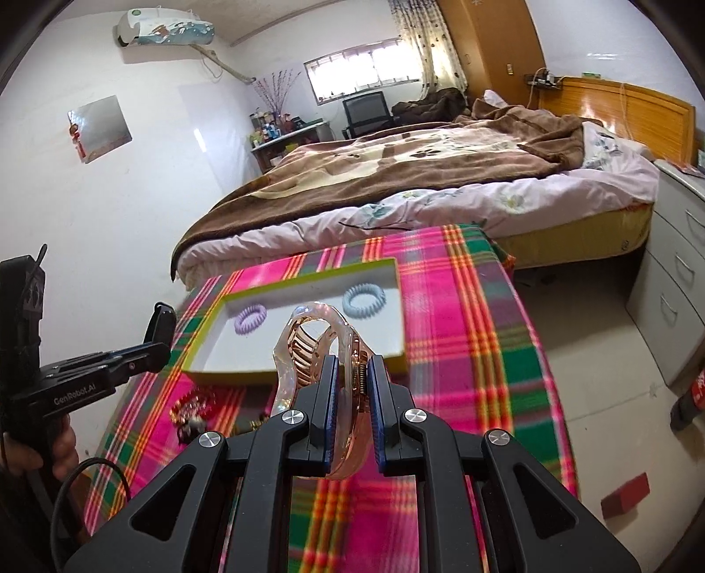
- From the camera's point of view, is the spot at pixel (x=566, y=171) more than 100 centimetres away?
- no
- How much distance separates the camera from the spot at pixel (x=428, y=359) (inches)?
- 9.8 inches
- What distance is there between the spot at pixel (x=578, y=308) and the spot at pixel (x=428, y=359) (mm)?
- 913 millimetres
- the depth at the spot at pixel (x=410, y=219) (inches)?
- 25.5 inches
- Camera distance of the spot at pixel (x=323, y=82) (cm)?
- 219.4 centimetres
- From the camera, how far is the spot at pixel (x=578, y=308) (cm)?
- 74.1 centimetres
